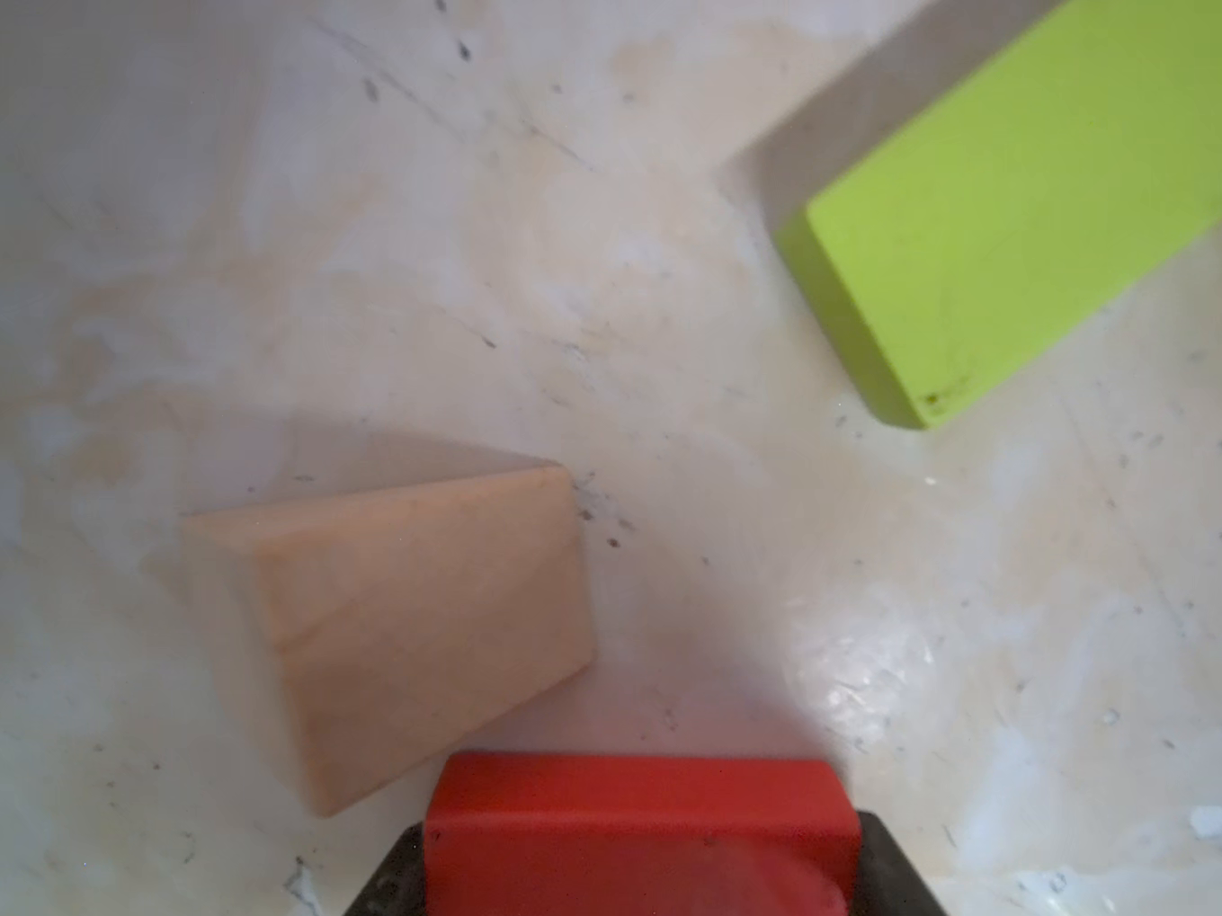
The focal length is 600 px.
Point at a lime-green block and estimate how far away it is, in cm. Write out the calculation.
Position in the image: (1083, 195)
Edge pixels: (999, 54), (1153, 266)
Span in the image = √((1153 − 999)² + (266 − 54)²) = 262 px
Actual span ≈ 2.9 cm
Depth = focal length × actual span ÷ span in the image = 600 × 2.9 ÷ 262 = 6.6 cm
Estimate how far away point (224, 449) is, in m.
0.086
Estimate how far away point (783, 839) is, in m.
0.082
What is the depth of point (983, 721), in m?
0.097
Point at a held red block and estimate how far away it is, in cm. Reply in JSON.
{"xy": [634, 887], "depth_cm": 8.3}
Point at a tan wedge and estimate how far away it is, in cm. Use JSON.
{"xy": [400, 626], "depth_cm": 6.9}
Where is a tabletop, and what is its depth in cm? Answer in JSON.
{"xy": [971, 698], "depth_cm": 9.6}
